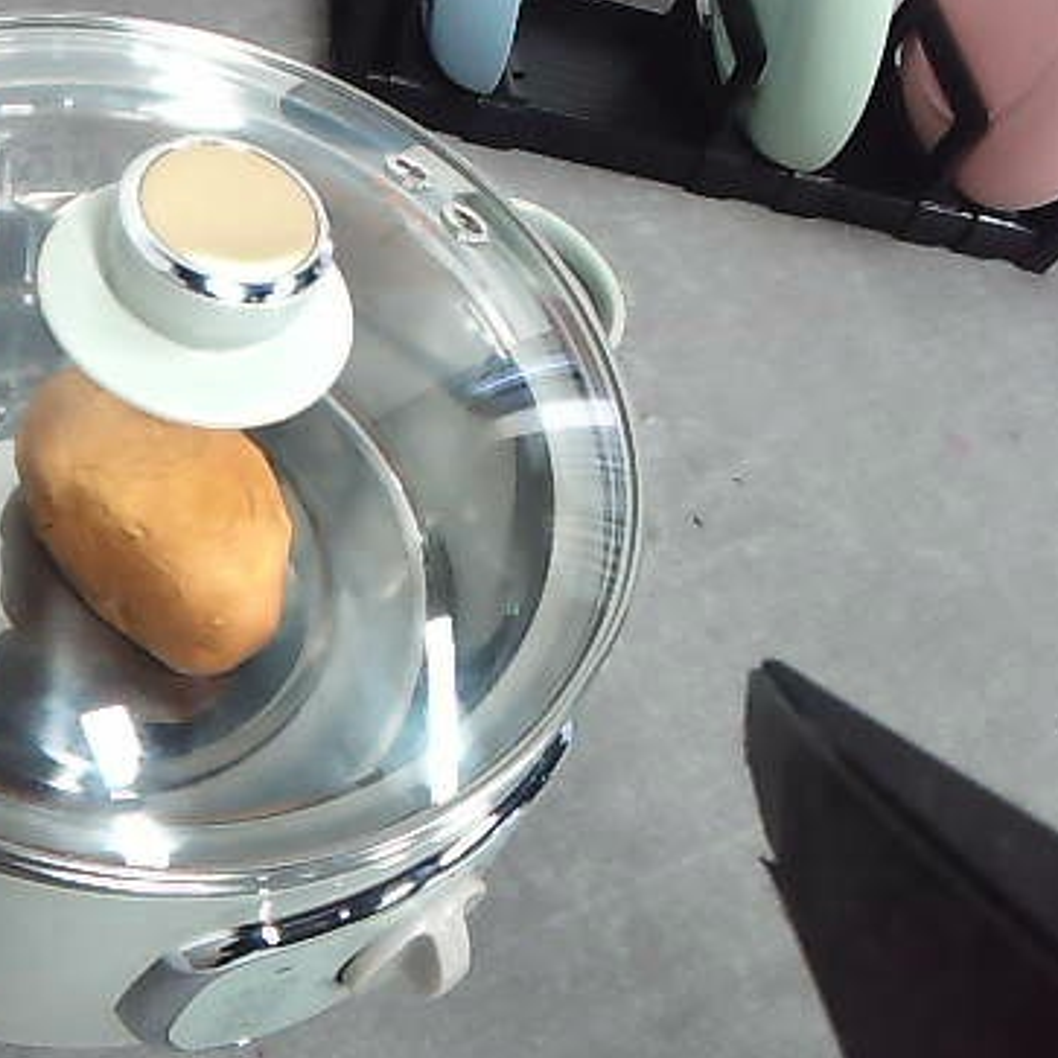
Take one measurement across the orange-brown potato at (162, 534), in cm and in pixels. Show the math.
True span ≈ 7.6 cm
Edge pixels: (21, 481), (288, 582)
Span in pixels = √((288 − 21)² + (582 − 481)²) = 285 px
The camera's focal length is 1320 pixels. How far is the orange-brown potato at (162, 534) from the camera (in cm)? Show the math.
Distance = focal length × true span / span in pixels = 1320 × 7.6 / 285 = 35.2 cm
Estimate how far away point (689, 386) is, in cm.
57.8
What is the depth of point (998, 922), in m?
0.084
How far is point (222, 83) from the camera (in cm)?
38.8
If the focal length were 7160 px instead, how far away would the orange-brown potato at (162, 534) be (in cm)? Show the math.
Distance = focal length × true span / span in pixels = 7160 × 7.6 / 285 = 190.9 cm
